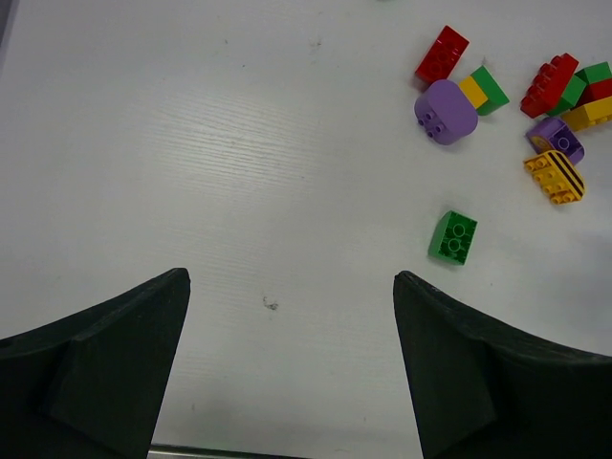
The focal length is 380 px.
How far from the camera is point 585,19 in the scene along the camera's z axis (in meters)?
0.438

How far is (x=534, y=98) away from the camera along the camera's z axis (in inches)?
15.82

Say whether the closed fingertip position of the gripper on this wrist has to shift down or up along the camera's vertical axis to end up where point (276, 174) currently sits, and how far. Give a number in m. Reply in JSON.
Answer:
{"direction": "up", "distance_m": 0.077}

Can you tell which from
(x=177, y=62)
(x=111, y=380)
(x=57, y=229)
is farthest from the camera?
(x=177, y=62)

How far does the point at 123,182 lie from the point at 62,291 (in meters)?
0.112

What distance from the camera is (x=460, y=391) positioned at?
85 millimetres

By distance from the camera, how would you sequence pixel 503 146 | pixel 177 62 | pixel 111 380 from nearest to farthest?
1. pixel 111 380
2. pixel 177 62
3. pixel 503 146

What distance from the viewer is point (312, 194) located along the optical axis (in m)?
0.374

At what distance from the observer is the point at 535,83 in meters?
0.416

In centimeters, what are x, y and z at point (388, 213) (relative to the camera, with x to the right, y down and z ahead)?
(8.9, -2.2, 38.4)

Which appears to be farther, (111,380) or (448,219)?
(448,219)

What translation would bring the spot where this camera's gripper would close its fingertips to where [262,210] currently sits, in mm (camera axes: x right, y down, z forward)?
(-33, -41, 216)

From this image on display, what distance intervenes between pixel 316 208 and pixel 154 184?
0.157 m

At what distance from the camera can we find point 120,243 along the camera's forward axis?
344mm

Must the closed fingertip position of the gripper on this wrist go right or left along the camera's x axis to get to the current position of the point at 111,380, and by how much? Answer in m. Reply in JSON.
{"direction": "left", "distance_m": 0.041}

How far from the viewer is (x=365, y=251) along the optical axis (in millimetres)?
377

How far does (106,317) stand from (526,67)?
19.53 inches

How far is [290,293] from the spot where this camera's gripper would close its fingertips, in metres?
0.217

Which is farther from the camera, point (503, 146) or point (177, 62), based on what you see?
point (503, 146)

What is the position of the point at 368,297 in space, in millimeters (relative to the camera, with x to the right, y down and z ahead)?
(66, 62, 374)

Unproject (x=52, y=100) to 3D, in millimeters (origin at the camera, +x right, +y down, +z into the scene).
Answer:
(-234, -126, 345)

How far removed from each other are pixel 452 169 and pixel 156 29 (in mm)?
334

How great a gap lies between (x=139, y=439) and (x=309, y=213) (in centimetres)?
28.3

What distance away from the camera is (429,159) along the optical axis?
1.297 ft

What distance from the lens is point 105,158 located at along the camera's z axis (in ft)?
1.142

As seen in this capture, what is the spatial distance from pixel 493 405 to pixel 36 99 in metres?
0.424
